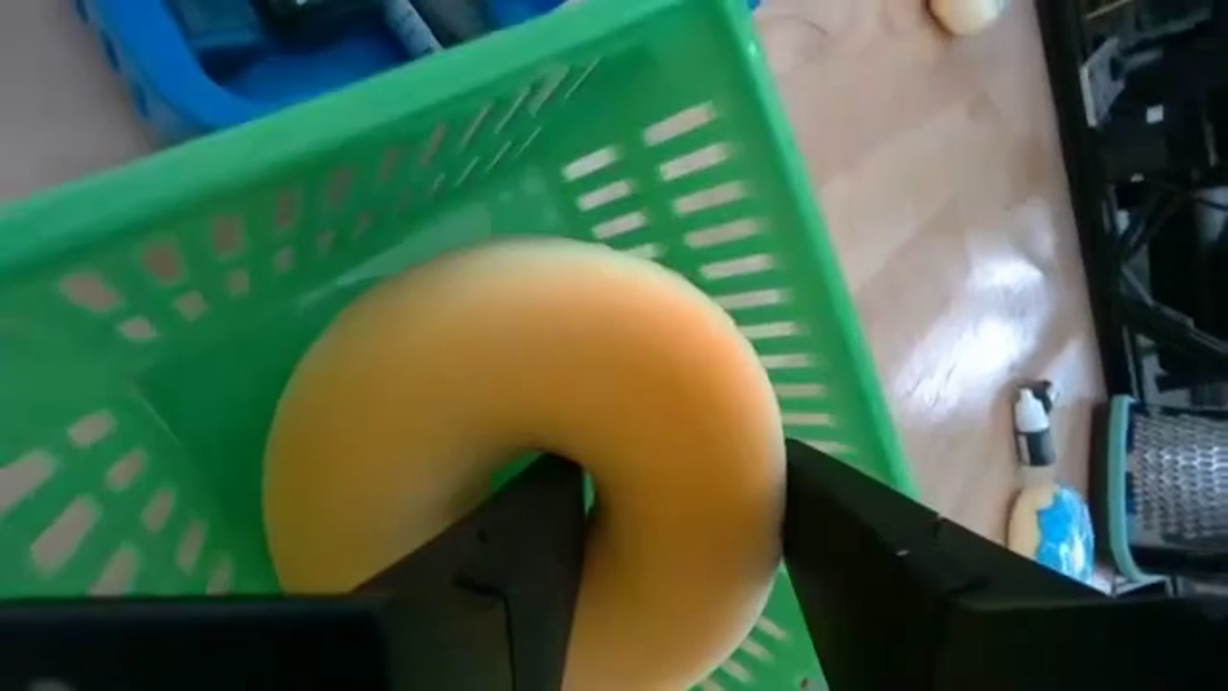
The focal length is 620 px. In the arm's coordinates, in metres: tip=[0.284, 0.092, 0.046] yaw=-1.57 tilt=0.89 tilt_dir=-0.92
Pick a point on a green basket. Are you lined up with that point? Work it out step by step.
Green basket: at (768, 231)
Spot straight below the gripper: (510, 456)
Error right in the picture ≈ 0.020 m
Error up in the picture ≈ 0.045 m
Picture right, in the arm's axes = (cos(yaw), sin(yaw)) = (cos(-1.57), sin(-1.57)) = (0.001, -1.000)
Picture up, in the arm's axes = (-sin(yaw), cos(yaw)) = (1.000, 0.001)
Move = error right × picture right + error up × picture up = 0.020 × (0.001, -1.000) + 0.045 × (1.000, 0.001) = (0.045, -0.020) m
Goal = tip + move = (0.284, 0.092) + (0.045, -0.020) = (0.329, 0.072) m
Distance to move = √(0.045² + (-0.020)²) = 0.049 m
Lined up (within 0.02 m)? 0.049 ≥ 0.02, so no
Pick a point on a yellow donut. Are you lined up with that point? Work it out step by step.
Yellow donut: at (519, 402)
Spot straight below the gripper: (510, 456)
Error right in the picture ≈ -0.037 m
Error up in the picture ≈ 0.008 m
Picture right, in the arm's axes = (cos(yaw), sin(yaw)) = (cos(-1.57), sin(-1.57)) = (0.001, -1.000)
Picture up, in the arm's axes = (-sin(yaw), cos(yaw)) = (1.000, 0.001)
Move = error right × picture right + error up × picture up = -0.037 × (0.001, -1.000) + 0.008 × (1.000, 0.001) = (0.008, 0.037) m
Goal = tip + move = (0.284, 0.092) + (0.008, 0.037) = (0.292, 0.129) m
Distance to move = √(0.008² + 0.037²) = 0.038 m
Lined up (within 0.02 m)? 0.038 ≥ 0.02, so no
